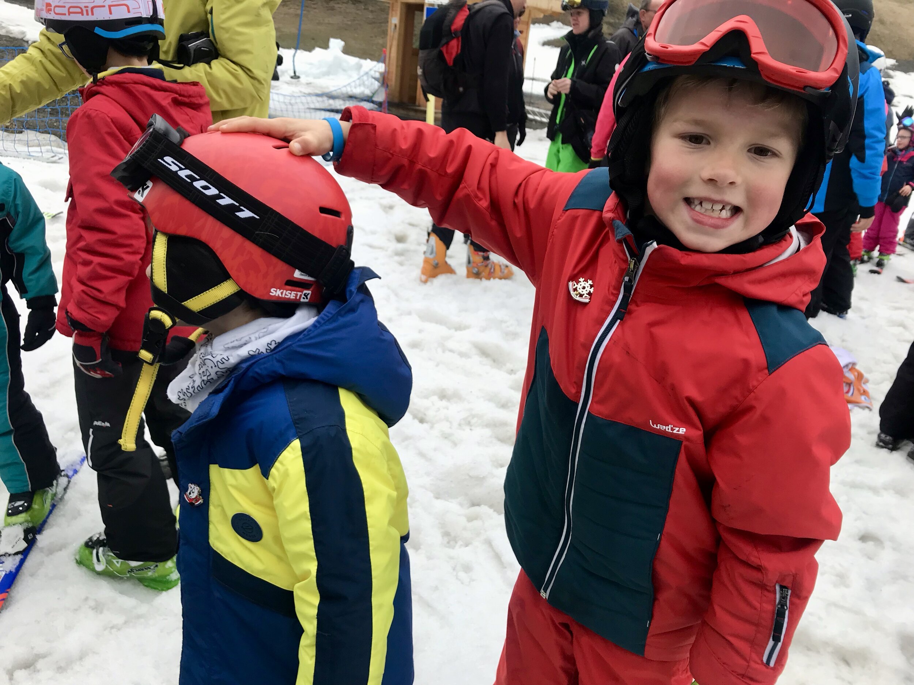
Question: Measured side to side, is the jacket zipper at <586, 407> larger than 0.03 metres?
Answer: no

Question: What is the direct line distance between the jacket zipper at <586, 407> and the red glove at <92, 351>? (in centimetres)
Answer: around 83.9 centimetres

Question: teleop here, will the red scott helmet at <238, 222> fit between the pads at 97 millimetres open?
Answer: no

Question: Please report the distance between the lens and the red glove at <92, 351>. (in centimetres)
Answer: around 138.1 centimetres

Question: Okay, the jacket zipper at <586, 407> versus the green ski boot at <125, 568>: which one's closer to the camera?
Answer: the jacket zipper

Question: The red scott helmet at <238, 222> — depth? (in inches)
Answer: around 36.2 inches

